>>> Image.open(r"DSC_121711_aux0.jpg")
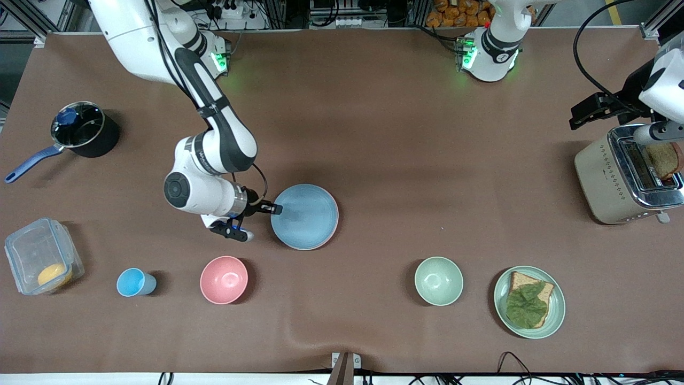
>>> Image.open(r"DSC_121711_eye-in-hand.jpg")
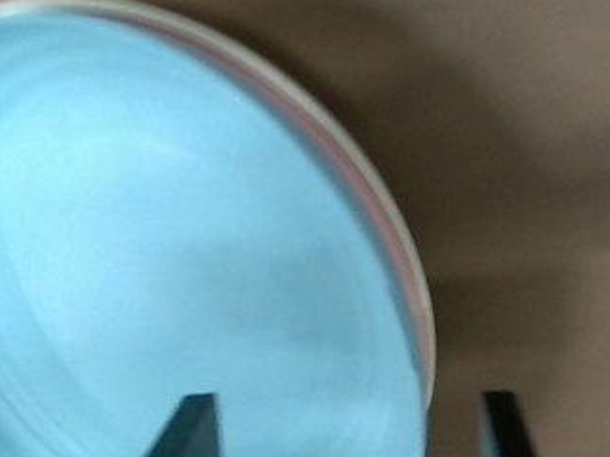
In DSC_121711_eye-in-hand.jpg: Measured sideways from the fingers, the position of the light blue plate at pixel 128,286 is 77 mm left.
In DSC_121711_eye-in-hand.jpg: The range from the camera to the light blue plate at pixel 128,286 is 239 mm.
